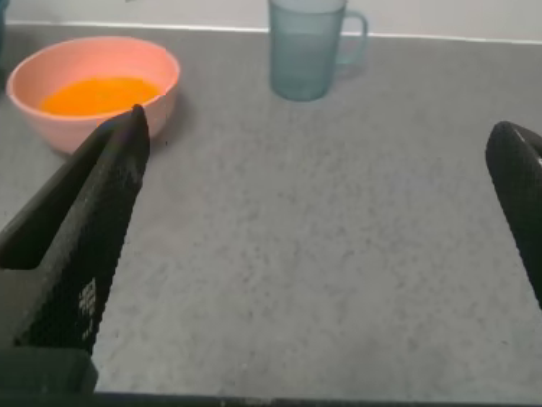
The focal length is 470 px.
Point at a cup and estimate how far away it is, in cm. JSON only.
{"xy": [296, 48], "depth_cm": 50.2}
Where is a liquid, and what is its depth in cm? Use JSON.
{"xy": [97, 95], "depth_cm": 47.3}
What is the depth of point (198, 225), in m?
0.384
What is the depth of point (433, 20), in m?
0.689
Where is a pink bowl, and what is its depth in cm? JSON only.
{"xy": [90, 58], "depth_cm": 48.2}
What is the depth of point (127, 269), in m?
0.347
